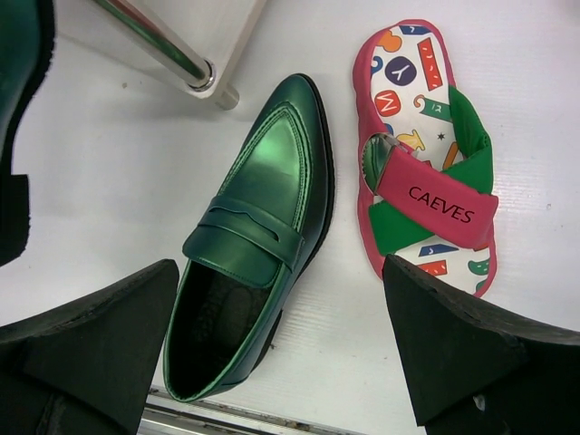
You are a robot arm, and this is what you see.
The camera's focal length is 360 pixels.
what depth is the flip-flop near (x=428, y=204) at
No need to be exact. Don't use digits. twenty-six centimetres
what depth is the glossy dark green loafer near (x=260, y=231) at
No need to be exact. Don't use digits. twenty-nine centimetres
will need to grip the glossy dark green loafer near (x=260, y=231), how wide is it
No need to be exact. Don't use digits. ten centimetres
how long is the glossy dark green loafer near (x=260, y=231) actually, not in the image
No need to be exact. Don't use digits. twenty-seven centimetres
